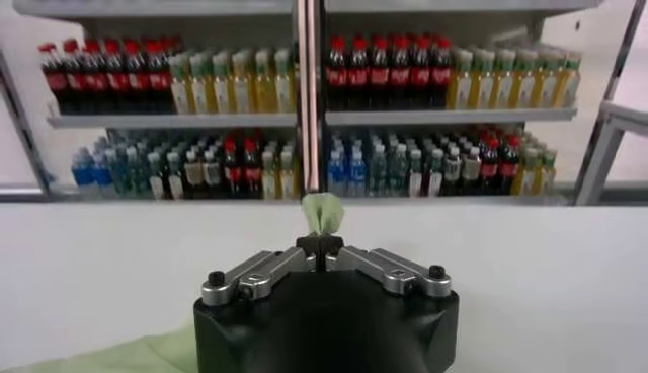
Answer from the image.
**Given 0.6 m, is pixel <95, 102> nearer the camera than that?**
no

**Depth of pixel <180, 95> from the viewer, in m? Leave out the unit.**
1.17

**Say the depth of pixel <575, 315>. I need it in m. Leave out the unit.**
0.26

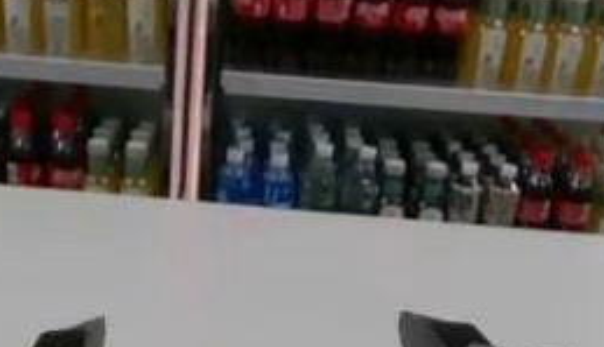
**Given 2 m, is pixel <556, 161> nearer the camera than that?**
yes

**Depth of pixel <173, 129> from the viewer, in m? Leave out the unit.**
1.30

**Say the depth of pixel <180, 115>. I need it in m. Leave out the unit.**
1.28

